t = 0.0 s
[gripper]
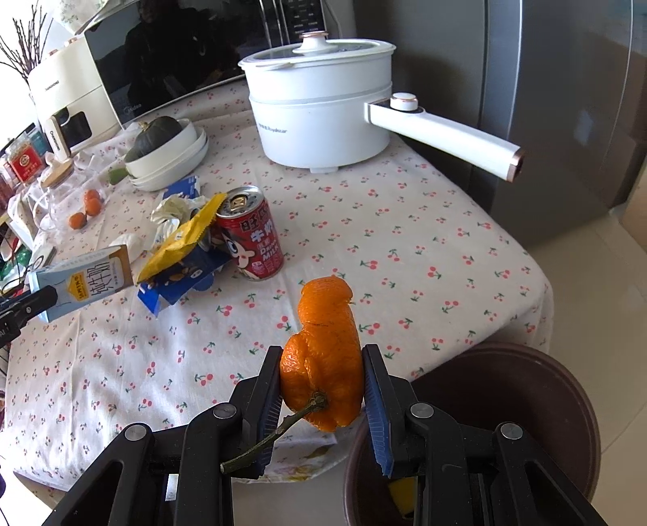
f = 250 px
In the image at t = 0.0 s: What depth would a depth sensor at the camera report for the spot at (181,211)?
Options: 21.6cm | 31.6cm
31.6cm
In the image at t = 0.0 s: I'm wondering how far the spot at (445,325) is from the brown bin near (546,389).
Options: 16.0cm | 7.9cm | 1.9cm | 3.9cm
16.0cm
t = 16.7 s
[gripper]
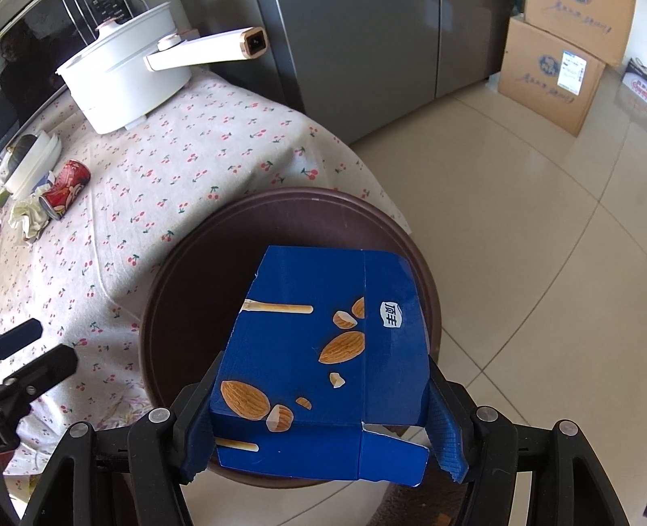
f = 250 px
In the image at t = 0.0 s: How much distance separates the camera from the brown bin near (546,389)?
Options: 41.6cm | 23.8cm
23.8cm
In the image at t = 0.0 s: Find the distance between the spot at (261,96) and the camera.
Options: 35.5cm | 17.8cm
35.5cm
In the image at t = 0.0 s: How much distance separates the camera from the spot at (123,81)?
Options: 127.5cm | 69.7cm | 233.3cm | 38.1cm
38.1cm
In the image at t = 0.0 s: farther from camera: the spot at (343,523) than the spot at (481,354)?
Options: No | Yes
Yes
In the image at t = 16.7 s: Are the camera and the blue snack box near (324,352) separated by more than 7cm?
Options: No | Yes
Yes
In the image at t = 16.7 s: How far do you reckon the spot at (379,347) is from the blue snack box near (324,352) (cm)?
1.9cm
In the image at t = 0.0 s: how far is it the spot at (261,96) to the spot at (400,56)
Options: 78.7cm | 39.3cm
39.3cm
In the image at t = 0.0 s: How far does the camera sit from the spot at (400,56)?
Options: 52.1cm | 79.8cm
52.1cm
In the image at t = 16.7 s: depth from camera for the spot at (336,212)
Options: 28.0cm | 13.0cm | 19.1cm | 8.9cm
28.0cm
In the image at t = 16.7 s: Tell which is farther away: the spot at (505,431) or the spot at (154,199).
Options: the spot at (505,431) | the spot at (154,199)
the spot at (154,199)
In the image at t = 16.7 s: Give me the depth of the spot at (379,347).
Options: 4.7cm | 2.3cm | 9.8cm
9.8cm
